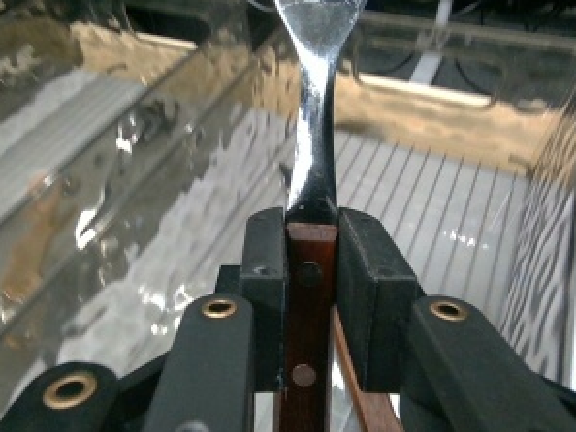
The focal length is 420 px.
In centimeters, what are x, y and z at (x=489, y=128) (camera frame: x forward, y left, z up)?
(25.3, -11.9, 5.1)

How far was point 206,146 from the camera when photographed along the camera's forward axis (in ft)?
0.68

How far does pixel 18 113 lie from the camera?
0.30 meters

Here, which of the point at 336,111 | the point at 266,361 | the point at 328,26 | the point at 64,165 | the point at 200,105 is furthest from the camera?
the point at 336,111

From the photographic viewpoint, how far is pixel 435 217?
239mm

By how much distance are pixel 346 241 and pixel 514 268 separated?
6.35 inches

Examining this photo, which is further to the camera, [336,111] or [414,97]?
[336,111]

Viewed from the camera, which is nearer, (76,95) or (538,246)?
(538,246)

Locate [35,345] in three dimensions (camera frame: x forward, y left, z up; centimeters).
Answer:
(19.1, 11.8, -6.1)

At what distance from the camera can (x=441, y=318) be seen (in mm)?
67

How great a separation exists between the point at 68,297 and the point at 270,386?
0.16m

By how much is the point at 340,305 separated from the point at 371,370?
0.66 inches

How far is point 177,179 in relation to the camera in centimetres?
19.9

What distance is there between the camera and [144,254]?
0.22m

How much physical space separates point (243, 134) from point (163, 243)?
74mm

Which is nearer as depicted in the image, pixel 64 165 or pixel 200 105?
pixel 64 165

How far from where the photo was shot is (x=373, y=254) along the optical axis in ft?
0.26

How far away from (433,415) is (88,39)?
370 millimetres

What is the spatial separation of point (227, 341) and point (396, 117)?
24.1 centimetres

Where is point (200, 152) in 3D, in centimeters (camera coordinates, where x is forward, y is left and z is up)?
(20.6, 4.3, 3.1)

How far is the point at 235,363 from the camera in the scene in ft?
0.18

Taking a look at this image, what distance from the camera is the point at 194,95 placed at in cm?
23.9

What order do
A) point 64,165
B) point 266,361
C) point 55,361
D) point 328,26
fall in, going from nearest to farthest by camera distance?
point 266,361 → point 328,26 → point 64,165 → point 55,361
